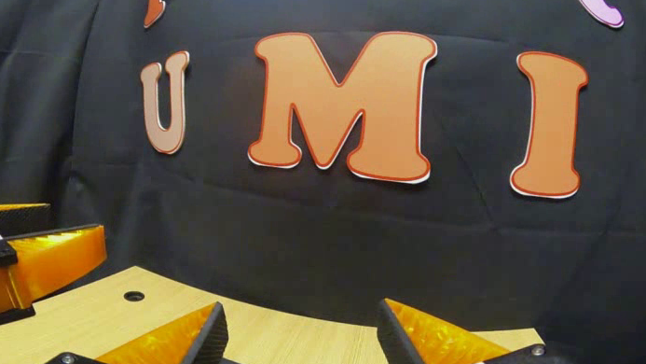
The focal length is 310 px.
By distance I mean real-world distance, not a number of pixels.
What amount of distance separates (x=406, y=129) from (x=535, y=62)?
319 millimetres

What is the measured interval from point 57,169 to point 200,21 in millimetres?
717

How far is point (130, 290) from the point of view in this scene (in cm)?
63.3

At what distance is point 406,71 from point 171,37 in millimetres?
637

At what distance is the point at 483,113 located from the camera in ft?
1.548

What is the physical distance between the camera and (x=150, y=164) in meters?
0.751

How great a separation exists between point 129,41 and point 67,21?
12.61 inches

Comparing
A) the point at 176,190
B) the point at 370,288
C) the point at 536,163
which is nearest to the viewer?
the point at 536,163

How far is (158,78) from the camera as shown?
70.5cm

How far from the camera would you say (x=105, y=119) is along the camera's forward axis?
2.483 feet

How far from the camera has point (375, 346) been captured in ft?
1.743

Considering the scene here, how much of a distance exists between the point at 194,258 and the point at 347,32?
72.3 cm

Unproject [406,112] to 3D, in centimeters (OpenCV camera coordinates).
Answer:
(15.2, -14.0, 51.0)

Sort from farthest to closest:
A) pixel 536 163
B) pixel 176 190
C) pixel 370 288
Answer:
pixel 176 190
pixel 370 288
pixel 536 163

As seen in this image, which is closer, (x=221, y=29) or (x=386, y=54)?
(x=386, y=54)

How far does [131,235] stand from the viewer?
0.801 m

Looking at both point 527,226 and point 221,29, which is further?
point 221,29

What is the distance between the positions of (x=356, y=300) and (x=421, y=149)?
15.07 inches

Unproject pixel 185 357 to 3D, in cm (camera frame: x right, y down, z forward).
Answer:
(-4.9, 7.6, 8.5)

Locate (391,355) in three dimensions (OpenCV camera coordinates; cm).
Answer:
(3.4, 9.1, 11.6)

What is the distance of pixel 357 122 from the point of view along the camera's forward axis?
1.773ft

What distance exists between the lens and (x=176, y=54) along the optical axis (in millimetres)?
667

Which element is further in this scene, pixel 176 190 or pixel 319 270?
pixel 176 190
